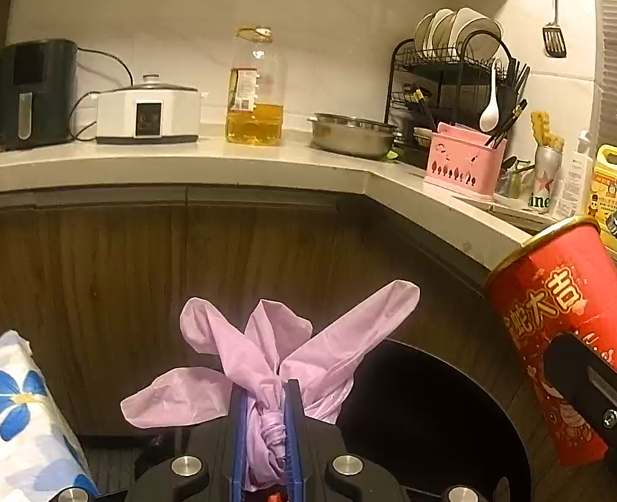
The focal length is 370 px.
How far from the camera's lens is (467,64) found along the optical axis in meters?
0.91

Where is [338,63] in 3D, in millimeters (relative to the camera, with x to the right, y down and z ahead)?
(117, -653, 1188)

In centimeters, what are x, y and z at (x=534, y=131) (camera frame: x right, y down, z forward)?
(59.9, -33.2, 82.5)

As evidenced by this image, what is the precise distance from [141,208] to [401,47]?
1.09m

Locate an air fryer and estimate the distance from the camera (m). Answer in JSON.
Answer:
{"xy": [36, 92], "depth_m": 0.703}

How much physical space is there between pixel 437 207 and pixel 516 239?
149mm

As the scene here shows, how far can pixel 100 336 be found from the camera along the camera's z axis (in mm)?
680

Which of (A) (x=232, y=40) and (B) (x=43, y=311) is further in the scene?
(A) (x=232, y=40)

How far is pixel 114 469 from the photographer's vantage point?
73.1cm

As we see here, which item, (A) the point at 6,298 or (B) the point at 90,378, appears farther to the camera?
(B) the point at 90,378

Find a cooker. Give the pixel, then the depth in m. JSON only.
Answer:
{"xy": [148, 114], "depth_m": 0.768}

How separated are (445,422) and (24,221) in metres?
0.73

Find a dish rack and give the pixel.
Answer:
(450, 71)

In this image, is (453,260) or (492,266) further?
(453,260)

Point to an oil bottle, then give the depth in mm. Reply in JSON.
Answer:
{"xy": [257, 89], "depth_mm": 931}

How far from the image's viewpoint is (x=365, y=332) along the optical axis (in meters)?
0.14

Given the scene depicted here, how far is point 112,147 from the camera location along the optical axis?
71.0 centimetres

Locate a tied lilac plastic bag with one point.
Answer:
[269,356]

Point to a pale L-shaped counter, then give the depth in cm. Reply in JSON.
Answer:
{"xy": [160, 165], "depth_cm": 60.0}

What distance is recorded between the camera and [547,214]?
0.82 metres

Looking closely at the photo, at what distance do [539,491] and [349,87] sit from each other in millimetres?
1253

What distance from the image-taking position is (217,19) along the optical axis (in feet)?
3.32

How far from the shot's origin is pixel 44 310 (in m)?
0.62
